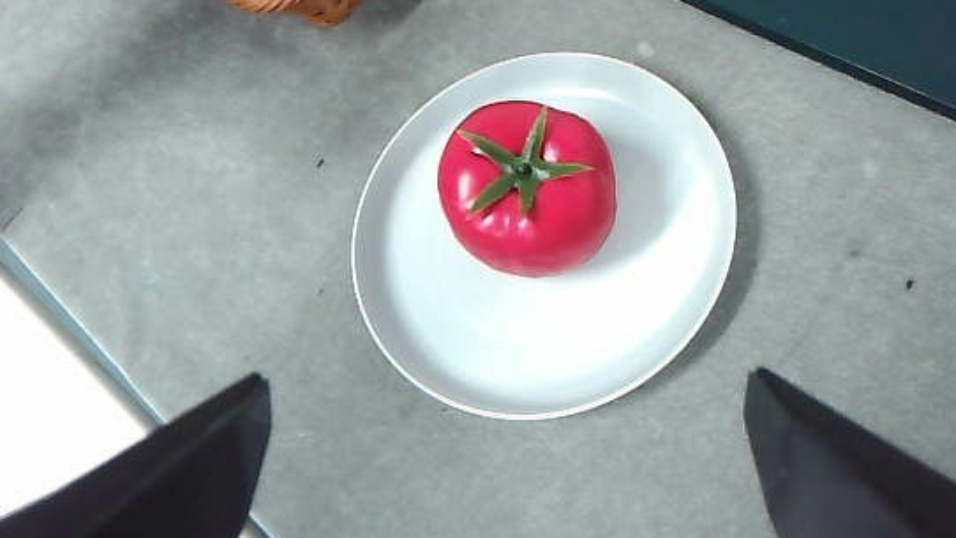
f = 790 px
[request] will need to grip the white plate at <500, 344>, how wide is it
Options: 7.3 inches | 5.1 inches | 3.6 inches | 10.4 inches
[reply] 7.3 inches
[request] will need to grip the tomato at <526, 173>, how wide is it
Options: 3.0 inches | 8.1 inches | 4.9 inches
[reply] 3.0 inches
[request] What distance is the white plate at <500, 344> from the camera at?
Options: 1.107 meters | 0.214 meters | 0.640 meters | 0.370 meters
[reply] 0.370 meters
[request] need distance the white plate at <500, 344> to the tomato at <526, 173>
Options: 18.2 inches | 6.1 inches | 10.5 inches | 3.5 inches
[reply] 3.5 inches
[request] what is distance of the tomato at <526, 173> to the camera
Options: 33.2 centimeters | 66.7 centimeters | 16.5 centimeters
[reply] 33.2 centimeters
